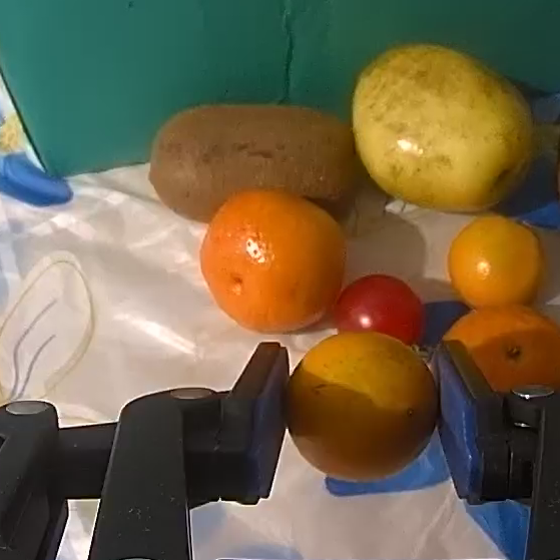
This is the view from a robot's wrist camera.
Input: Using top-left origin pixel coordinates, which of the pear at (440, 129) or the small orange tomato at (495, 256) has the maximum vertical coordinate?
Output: the small orange tomato
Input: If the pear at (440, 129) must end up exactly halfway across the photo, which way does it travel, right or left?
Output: left
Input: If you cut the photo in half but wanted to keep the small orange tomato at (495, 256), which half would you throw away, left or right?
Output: left
